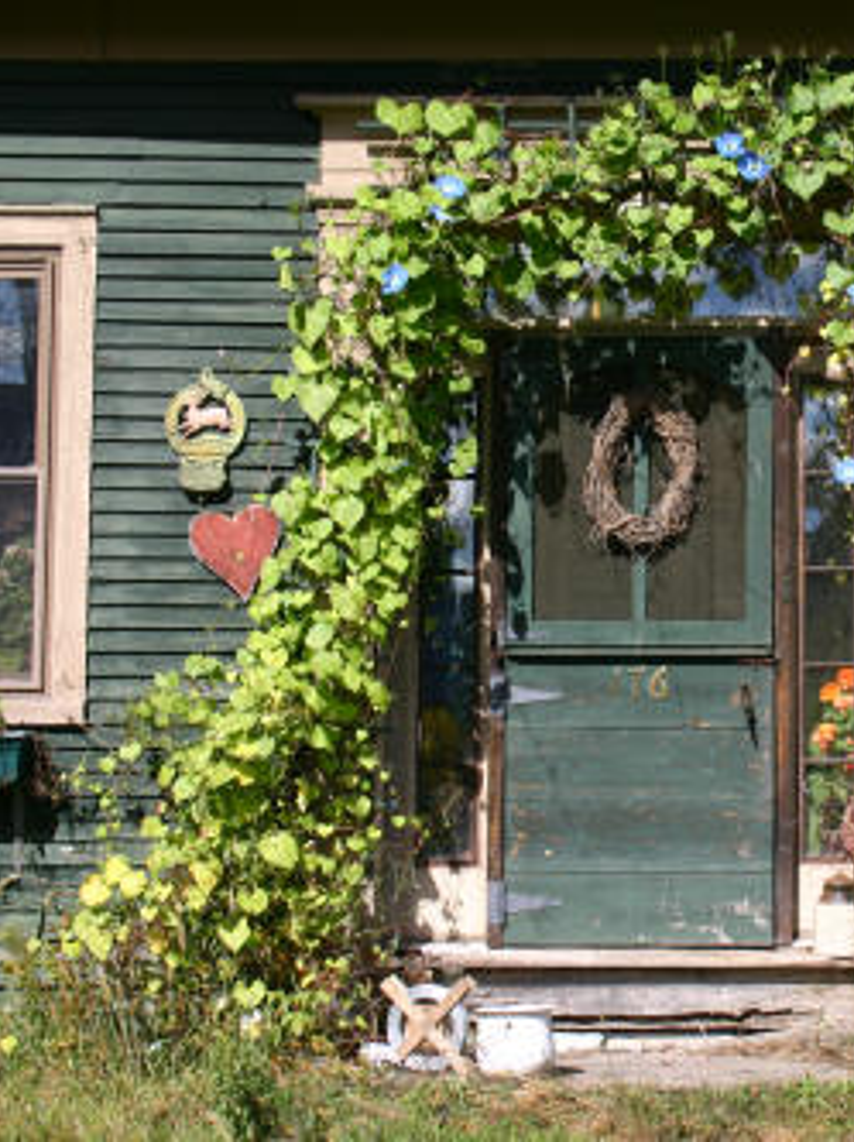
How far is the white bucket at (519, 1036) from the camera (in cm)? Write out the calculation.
Edge pixels: (472, 1041), (554, 1042)
Physical size ~ 25.5 cm
Apparent size = sqrt((554 - 472)**2 + (1042 - 1041)**2) = 82 px
Focal length ~ 1660 px
Distance = focal length * physical size / apparent size = 1660 * 25.5 / 82 = 516.2 cm
